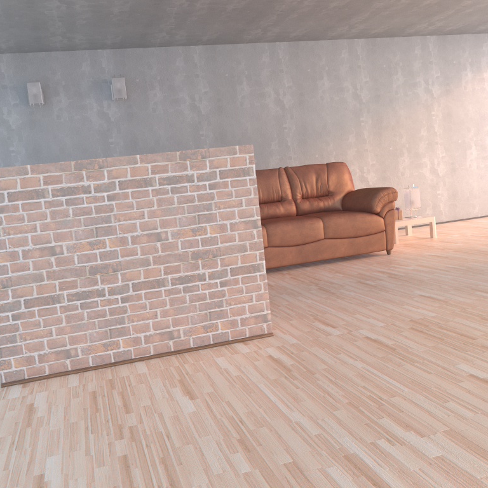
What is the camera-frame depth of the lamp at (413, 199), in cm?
645.9
